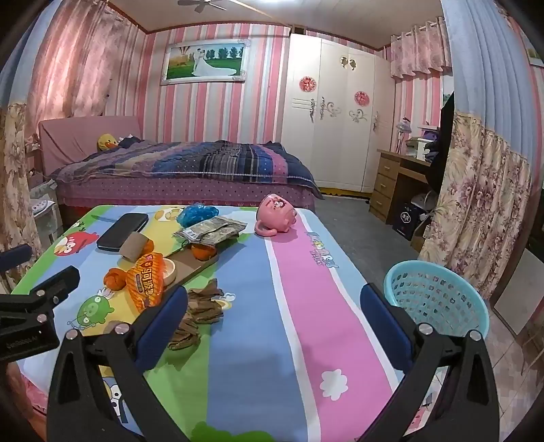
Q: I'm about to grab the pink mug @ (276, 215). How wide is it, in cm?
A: 8.3 cm
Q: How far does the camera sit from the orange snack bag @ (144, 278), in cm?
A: 26.1 cm
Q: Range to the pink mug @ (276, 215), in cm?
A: 45.9 cm
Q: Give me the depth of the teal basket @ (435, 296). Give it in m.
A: 0.358 m
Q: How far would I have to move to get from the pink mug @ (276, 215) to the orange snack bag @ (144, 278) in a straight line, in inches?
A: 11.7 in
